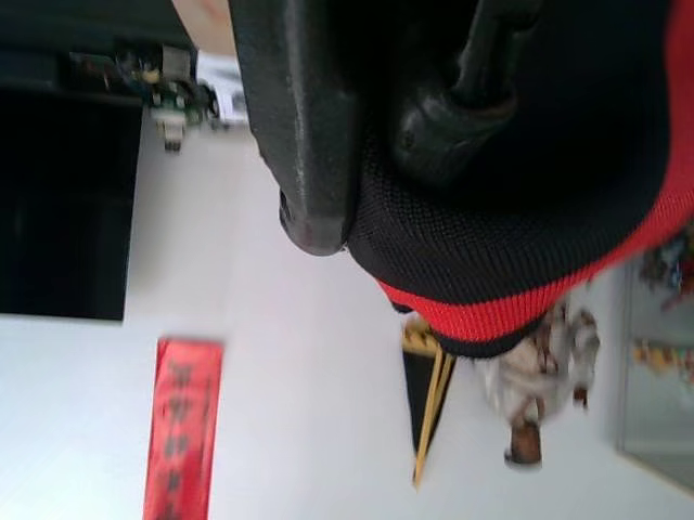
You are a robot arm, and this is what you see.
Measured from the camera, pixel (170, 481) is 49.3 in away.
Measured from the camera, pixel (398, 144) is 2.4 in away.
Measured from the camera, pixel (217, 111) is 47.0 in away.
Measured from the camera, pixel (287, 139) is 2.5 in away.
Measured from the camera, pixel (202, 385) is 49.7 in away.
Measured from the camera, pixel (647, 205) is 2.6 in away.
